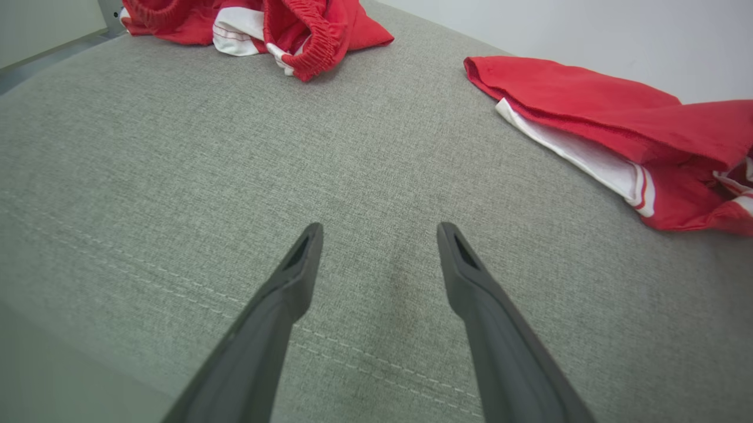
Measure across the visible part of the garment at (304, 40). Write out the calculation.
Actual span ≈ 17.9 cm
Edge pixels: (168, 40), (392, 40)
Apparent span = 392 - 168 = 224 px
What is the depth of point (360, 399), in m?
0.12
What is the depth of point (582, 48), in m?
0.51
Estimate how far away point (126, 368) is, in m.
0.13
